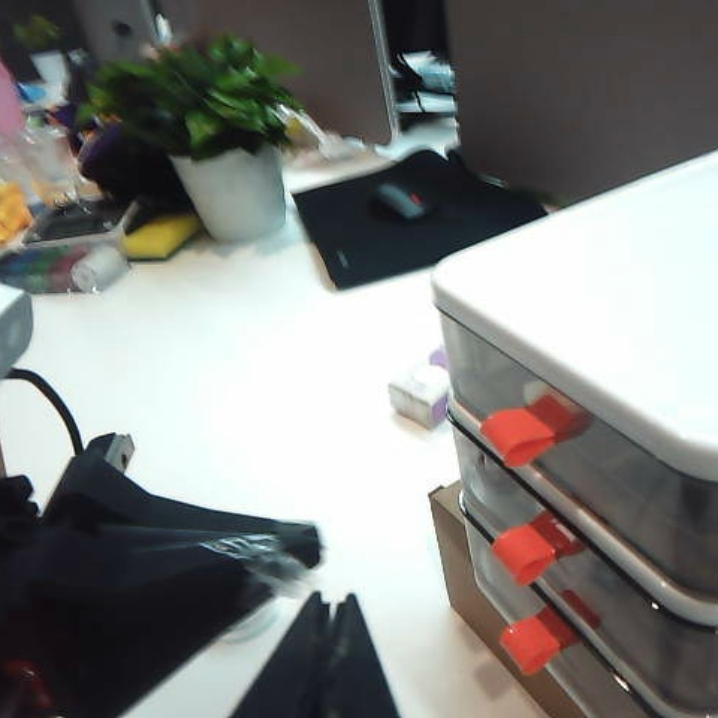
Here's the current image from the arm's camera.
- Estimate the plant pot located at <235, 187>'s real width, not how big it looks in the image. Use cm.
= 13.0
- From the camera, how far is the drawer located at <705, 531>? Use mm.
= 166
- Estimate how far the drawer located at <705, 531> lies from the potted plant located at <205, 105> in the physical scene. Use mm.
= 832
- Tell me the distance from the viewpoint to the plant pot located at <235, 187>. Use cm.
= 93.4
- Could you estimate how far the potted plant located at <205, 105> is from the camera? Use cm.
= 85.0
